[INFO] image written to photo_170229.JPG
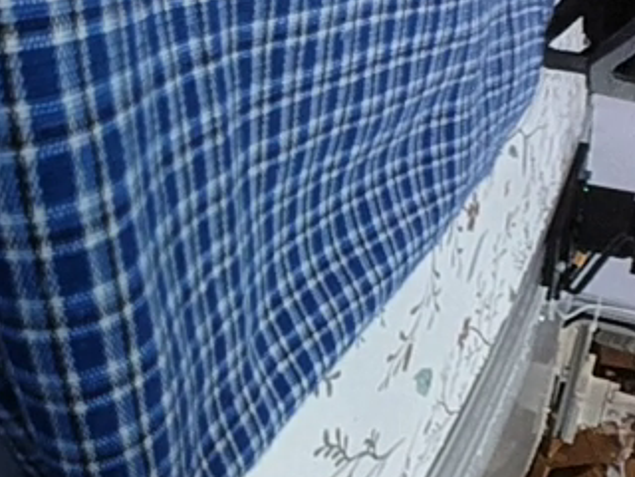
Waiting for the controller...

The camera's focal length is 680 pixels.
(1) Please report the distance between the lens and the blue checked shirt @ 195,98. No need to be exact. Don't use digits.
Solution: seventy-nine millimetres
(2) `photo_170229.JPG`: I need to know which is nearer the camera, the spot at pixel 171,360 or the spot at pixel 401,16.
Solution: the spot at pixel 171,360
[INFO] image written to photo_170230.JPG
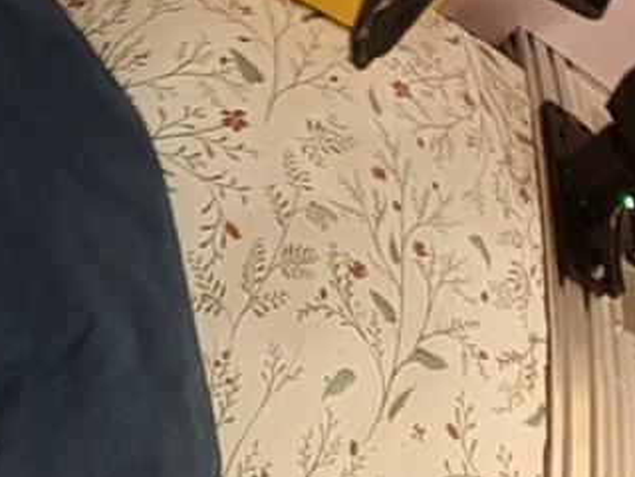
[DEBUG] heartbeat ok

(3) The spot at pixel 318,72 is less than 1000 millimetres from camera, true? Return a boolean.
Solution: true
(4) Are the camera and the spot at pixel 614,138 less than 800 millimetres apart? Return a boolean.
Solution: true
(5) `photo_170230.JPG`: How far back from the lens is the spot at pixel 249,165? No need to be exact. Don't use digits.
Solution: three hundred ninety millimetres
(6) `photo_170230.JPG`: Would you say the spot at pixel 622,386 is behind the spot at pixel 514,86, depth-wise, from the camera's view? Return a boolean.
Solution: false
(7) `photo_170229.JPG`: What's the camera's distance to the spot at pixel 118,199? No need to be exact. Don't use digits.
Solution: sixty-one millimetres
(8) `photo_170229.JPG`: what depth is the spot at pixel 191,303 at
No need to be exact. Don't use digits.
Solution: eighty-four millimetres
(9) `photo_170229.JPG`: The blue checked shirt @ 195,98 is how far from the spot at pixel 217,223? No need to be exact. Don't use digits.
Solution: eighteen millimetres
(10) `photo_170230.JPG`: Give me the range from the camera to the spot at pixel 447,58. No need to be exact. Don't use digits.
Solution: five hundred seventy-four millimetres
